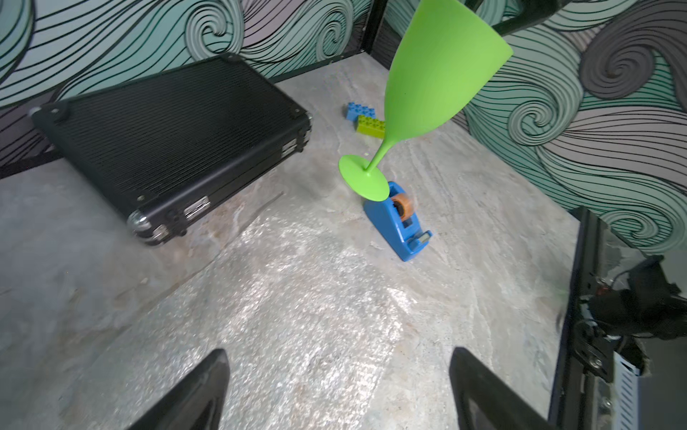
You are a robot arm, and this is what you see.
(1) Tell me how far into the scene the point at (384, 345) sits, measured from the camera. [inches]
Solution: Around 12.4 inches.
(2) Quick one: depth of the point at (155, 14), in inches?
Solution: The depth is 13.4 inches.
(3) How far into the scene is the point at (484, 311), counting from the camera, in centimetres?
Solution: It's about 37.9 centimetres away.
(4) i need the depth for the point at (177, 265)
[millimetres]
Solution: About 298 millimetres from the camera.
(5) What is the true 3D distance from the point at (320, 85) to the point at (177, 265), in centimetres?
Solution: It's about 46.1 centimetres.
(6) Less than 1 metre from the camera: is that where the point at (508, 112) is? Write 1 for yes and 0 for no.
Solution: 1
